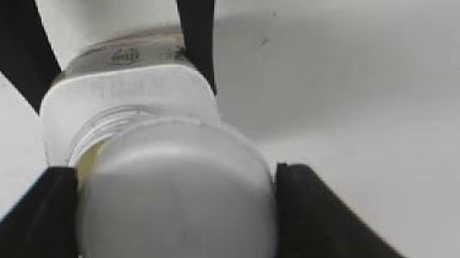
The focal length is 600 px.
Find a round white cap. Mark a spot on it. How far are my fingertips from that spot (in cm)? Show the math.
Where the fingertips would meet: pixel (177, 210), depth ≈ 12.1 cm
Round white cap: pixel (176, 215), depth ≈ 11.1 cm
Ahead = object depth − fingertip depth = 11.1 − 12.1 = -1.0 cm
Right of the fingertips ≈ 0.0 cm
Down from the fingertips ≈ -0.1 cm
Distance = √(ahead² + right² + down²) = √((-1.0)² + 0.0² + (-0.1)²) = 1.0 cm
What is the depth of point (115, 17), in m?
0.27
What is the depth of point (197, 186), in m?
0.11
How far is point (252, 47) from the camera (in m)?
0.27
